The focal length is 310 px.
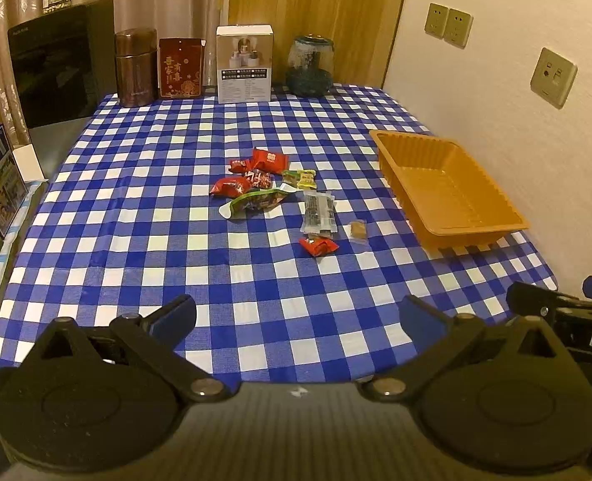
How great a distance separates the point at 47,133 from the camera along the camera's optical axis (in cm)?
75.1

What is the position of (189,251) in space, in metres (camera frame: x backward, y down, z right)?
(-0.383, 0.015, -0.136)

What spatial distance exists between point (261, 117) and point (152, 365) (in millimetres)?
665

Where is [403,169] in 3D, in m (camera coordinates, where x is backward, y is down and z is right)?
(-0.574, -0.137, 0.210)

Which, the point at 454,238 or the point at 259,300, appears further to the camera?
the point at 454,238

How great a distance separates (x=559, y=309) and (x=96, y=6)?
3.805 feet

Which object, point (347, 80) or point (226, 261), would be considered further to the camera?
point (347, 80)

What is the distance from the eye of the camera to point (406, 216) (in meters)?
0.476

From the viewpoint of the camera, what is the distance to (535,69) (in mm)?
379

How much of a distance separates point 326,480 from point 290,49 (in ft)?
2.787

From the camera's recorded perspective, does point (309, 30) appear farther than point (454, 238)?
Yes

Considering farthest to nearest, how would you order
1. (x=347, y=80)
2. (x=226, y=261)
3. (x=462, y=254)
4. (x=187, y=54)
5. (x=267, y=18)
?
1. (x=347, y=80)
2. (x=267, y=18)
3. (x=187, y=54)
4. (x=462, y=254)
5. (x=226, y=261)

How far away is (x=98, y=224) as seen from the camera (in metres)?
0.387

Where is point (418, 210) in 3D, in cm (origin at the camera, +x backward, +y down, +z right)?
(-39.0, -3.8, 16.2)

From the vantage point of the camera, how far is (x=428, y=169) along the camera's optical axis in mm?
587

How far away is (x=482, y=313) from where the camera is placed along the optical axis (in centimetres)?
35.8

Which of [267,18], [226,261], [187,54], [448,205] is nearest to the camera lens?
[226,261]

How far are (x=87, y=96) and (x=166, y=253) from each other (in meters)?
0.778

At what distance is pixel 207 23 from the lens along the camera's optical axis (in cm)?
125.0

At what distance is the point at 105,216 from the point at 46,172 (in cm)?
78.3

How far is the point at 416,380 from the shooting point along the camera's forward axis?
63 millimetres

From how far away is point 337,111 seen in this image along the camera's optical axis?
72.6 centimetres

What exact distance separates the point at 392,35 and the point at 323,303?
2.785 feet
